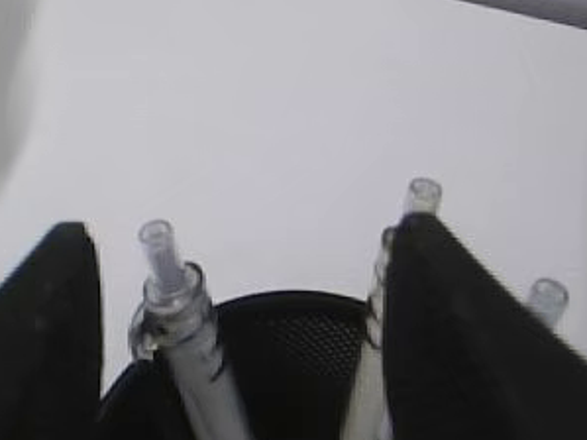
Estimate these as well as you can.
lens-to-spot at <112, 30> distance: 32 cm
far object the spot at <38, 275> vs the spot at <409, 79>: The spot at <409, 79>
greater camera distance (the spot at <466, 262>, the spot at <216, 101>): The spot at <216, 101>
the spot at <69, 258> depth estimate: 10 cm
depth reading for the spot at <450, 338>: 9 cm
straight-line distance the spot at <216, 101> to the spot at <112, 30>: 5 cm
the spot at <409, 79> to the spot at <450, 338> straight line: 24 cm
